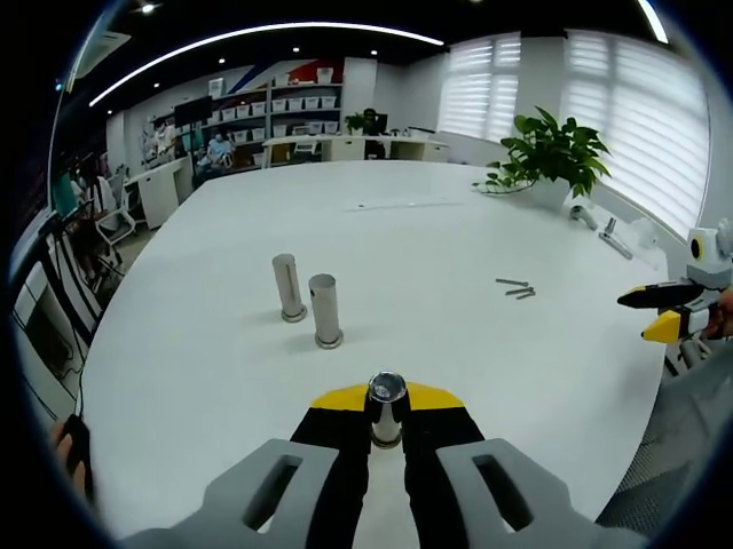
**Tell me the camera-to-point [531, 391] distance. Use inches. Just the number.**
6.6

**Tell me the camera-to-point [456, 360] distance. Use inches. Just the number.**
7.8

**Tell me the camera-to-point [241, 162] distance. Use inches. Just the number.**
152.8

